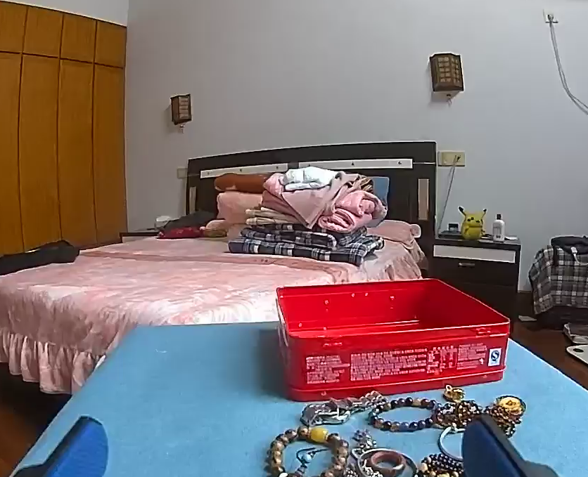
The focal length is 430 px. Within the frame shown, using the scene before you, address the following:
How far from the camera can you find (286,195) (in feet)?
5.661

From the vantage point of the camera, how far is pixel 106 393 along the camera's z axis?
1.374ft

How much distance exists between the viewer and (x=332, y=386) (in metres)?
0.402

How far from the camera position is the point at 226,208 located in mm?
2199

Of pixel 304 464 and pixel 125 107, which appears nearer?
pixel 304 464

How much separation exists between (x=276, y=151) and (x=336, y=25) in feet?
3.362

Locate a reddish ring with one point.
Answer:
(387, 463)

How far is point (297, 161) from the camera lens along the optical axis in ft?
9.819

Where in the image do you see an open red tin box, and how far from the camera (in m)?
(393, 336), 0.403 m

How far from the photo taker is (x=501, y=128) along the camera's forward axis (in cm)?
235.9

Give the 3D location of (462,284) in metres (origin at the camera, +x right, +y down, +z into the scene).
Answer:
(0.891, 0.226, 2.162)

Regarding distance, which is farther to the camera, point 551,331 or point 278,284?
point 551,331

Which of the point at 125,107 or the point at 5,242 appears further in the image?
the point at 125,107

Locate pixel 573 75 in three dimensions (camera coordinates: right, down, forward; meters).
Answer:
(1.666, -1.053, 2.091)

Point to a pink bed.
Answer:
[157,284]

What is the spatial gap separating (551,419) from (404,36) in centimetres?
275.5

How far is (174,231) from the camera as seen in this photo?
275.7 cm

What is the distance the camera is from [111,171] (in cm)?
375.1

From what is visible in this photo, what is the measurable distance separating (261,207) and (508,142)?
1584 millimetres

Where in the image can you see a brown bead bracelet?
[309,459]

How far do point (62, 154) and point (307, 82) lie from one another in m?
2.093
